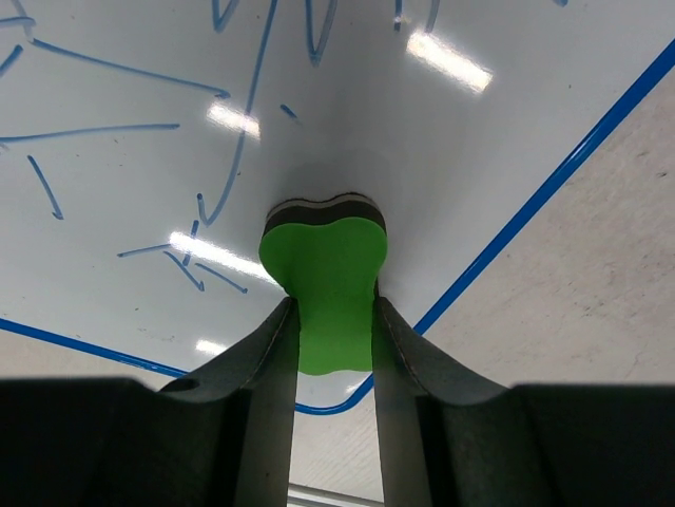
From the look of it, pixel 276,75 is 11.5 cm from the camera.
Of pixel 111,105 and pixel 65,461, the shallower in depth is pixel 65,461.
Going straight from the green bone-shaped eraser at pixel 328,255 to pixel 528,53 covers 8.0 cm.
